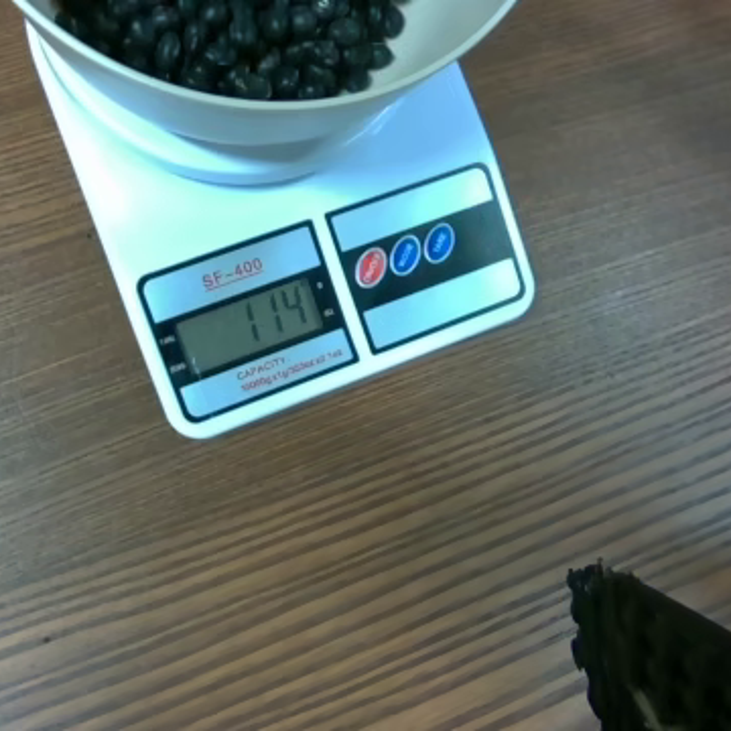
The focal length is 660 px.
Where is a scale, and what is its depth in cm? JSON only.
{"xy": [315, 256], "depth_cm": 24.3}
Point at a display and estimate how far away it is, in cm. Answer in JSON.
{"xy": [262, 321], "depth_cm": 24.1}
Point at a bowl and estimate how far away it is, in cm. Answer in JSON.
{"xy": [334, 114], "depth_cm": 17.1}
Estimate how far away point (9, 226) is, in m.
0.25
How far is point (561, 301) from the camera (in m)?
0.28
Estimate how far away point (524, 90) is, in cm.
28.3
